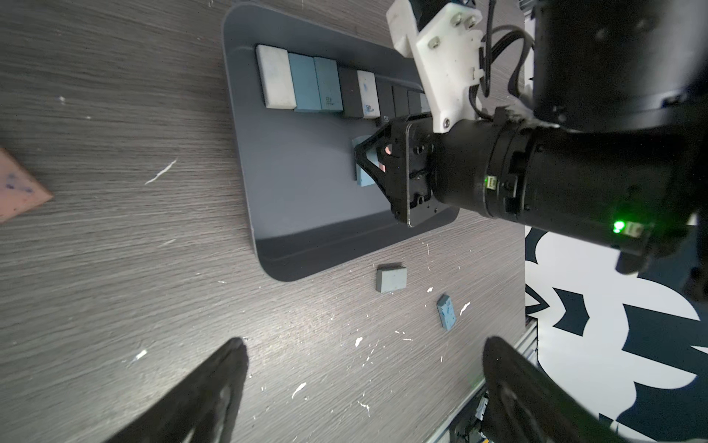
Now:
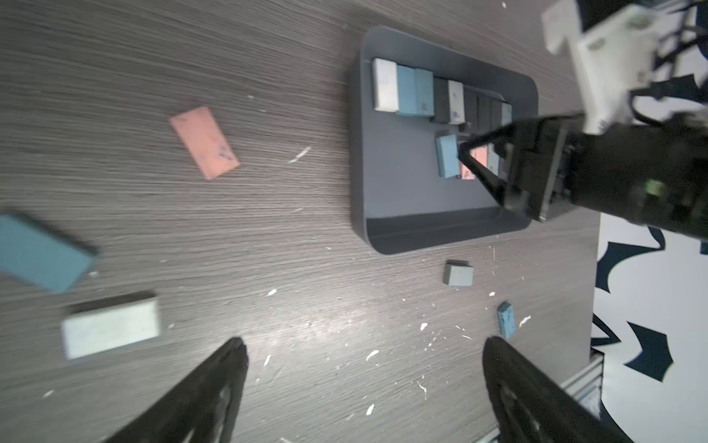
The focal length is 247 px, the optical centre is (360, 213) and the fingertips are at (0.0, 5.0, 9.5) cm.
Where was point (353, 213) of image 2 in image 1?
[249, 235]
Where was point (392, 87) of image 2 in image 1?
[285, 80]
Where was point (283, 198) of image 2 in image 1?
[142, 231]
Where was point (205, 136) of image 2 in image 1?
out of view
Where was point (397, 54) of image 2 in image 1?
[285, 40]
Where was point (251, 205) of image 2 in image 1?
[86, 248]
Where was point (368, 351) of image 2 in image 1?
[293, 387]
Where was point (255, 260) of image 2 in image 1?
[106, 320]
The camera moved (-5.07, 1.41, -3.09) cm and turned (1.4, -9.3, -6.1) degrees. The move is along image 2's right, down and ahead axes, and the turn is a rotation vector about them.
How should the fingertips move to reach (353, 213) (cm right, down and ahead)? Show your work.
Match in image 1: (249, 235)
Lens distortion: small
Corrected for the turn = (249, 235) rotated by (-1.4, 9.3, 6.1) degrees = (292, 230)
Parallax in x = 292 - 353 = -61 px
Pixels from centre = 292 - 360 = -68 px
Depth = (focal length * move right - pixels from centre * move ahead) / parallax = (247 * (-5.07) - (-68) * (-3.09)) / (-61) = (-1252.29 - 210.12) / (-61) = -1462.41 / (-61) = 24.0 cm
Right of the camera = (x - centre x) * depth / focal length = (353 - 360) * 24.0 / 247 = -0.7 cm
Down from the camera = (y - centre y) * depth / focal length = (213 - 213) * 24.0 / 247 = 0.0 cm
Offset = (right, down, depth) - fingertips = (-0.7, 0.0, 24.0) - (0.0, 5.0, 9.5) = (-0.7, -5.0, 14.5) cm
Between the fingers? no
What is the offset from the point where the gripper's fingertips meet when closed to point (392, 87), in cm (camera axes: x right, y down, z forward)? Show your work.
Match in image 1: (285, 80)
Lens distortion: small
Corrected for the turn = (285, 80) rotated by (-1.4, 9.3, 6.1) degrees = (341, 87)
Parallax in x = 341 - 392 = -51 px
Pixels from centre = 341 - 360 = -19 px
Depth = (focal length * move right - pixels from centre * move ahead) / parallax = (247 * (-5.07) - (-19) * (-3.09)) / (-51) = (-1252.29 - 58.71) / (-51) = -1311 / (-51) = 25.7 cm
Right of the camera: about 3.4 cm
Down from the camera: about -12.2 cm
Offset = (right, down, depth) - fingertips = (3.4, -12.2, 25.7) - (0.0, 5.0, 9.5) = (3.4, -17.2, 16.2) cm
Between the fingers? no
